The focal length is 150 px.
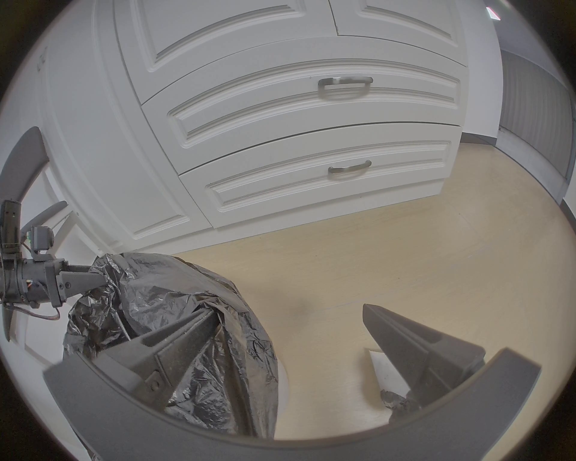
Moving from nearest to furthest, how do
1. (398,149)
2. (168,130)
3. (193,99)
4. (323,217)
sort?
(193,99) → (168,130) → (398,149) → (323,217)

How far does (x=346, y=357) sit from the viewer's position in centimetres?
22.7

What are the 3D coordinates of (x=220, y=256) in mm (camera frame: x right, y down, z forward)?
(-214, 81, 469)

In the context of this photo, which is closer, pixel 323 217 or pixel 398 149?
pixel 398 149

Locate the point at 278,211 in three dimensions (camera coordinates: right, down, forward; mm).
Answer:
(-25, -54, 421)

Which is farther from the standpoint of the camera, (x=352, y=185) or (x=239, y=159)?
(x=352, y=185)

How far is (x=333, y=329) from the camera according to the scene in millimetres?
269

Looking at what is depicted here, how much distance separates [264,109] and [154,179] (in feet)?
1.027

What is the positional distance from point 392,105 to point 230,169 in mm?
383

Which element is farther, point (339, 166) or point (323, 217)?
point (323, 217)

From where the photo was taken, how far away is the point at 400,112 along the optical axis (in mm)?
244

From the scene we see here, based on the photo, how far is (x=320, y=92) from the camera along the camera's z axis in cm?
22.5

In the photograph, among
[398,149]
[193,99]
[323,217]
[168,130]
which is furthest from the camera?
[323,217]

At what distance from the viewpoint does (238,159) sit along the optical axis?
0.307 metres

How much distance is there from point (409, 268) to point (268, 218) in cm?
39.3

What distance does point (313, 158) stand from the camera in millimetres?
323

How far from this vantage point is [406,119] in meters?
0.253

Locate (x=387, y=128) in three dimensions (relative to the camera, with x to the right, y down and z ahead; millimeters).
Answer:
(223, -230, 272)

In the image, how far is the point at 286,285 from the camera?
35.8 centimetres

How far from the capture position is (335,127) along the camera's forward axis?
276mm

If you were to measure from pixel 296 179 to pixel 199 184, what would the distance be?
23.3 cm

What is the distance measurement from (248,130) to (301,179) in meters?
0.161

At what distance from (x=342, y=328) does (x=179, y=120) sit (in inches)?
20.58
